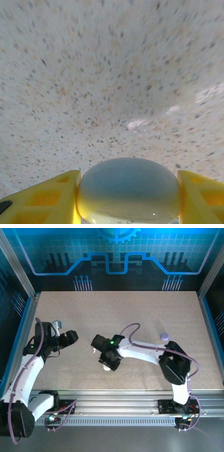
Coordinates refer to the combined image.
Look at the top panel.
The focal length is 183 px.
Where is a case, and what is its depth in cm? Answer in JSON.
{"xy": [129, 189], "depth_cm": 7.3}
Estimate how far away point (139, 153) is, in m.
0.154
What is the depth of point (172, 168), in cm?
15.5
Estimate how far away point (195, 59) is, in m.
0.111
